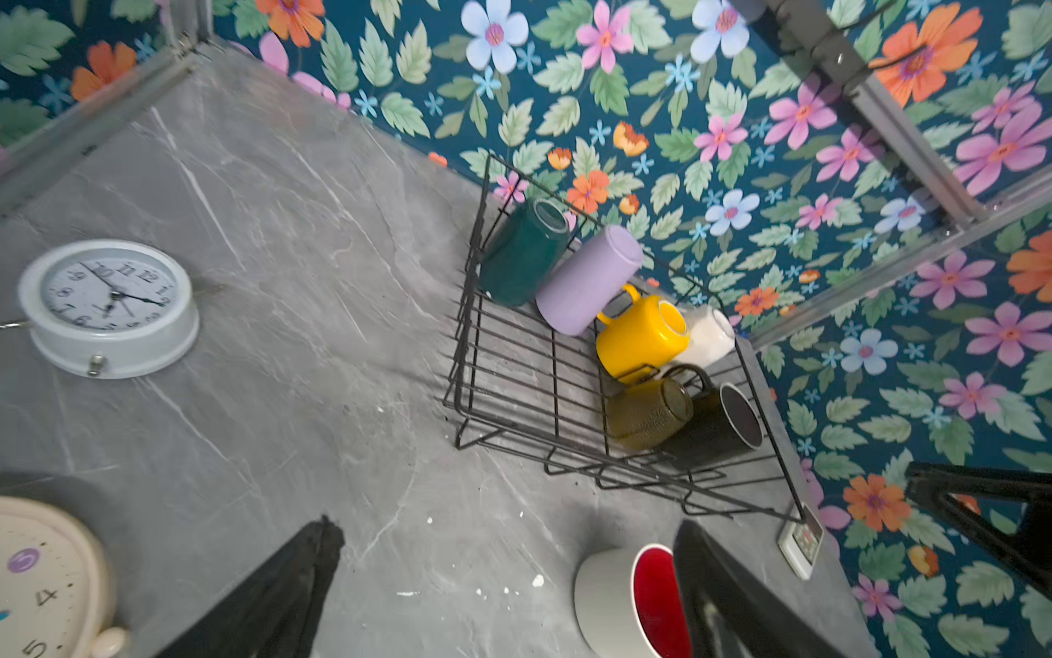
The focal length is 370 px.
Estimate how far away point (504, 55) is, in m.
0.509
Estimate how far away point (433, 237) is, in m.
0.500
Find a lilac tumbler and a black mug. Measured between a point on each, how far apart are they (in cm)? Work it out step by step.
Lilac tumbler: at (589, 277), depth ≈ 44.2 cm
Black mug: at (721, 432), depth ≈ 42.6 cm
Gap in the image plane ≈ 22.7 cm
Depth gap = 44.2 − 42.6 = 1.6 cm
Distance = √(gap in the image plane² + depth gap²) = √(22.7² + 1.6²) = 22.8 cm
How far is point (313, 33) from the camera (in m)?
0.497
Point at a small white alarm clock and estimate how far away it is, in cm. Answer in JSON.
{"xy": [104, 293], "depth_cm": 25.1}
